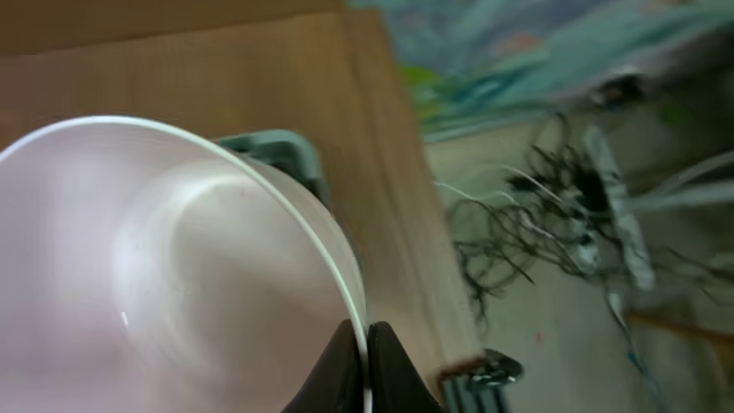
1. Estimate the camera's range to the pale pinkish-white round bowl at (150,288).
0.14 m
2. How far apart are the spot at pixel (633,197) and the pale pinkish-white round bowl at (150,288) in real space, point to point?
1.87 m
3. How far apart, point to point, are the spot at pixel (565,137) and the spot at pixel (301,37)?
1.49 m
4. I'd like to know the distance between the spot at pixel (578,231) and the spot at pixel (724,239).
0.56 m
